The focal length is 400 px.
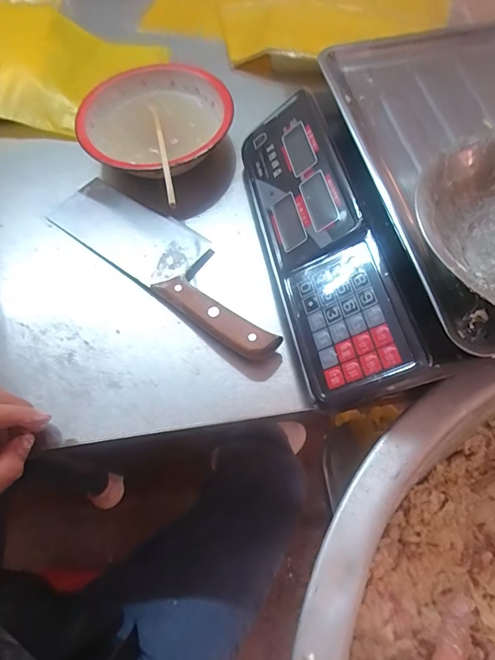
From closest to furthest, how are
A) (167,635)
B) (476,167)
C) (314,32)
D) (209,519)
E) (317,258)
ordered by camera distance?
(476,167) < (317,258) < (167,635) < (209,519) < (314,32)

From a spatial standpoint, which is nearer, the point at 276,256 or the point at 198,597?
the point at 276,256

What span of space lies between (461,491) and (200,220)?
15.71 inches

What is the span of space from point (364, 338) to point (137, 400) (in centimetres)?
20.7

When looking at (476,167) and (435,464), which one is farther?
(435,464)

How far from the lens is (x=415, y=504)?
409 mm

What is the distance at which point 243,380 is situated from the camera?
373 millimetres

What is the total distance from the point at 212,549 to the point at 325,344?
0.32m

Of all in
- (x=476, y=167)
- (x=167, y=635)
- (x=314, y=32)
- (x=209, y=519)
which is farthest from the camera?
(x=314, y=32)

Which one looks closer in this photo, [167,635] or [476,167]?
[476,167]

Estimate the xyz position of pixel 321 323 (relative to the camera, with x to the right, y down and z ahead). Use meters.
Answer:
(0.063, -0.006, 0.347)

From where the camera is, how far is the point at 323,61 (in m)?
0.38

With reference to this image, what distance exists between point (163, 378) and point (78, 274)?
17.2 centimetres

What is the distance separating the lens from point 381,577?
357 millimetres

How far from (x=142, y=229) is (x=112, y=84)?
0.18 meters

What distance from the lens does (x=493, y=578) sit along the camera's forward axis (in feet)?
1.28

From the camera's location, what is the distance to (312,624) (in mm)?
274

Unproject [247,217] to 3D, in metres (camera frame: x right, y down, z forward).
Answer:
(0.000, -0.123, 0.445)

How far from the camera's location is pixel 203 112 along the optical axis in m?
0.49

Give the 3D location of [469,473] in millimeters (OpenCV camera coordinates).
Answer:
(236, 153, 431)

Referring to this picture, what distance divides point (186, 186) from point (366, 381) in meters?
0.31

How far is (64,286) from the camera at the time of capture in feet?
1.49

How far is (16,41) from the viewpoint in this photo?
0.47 metres
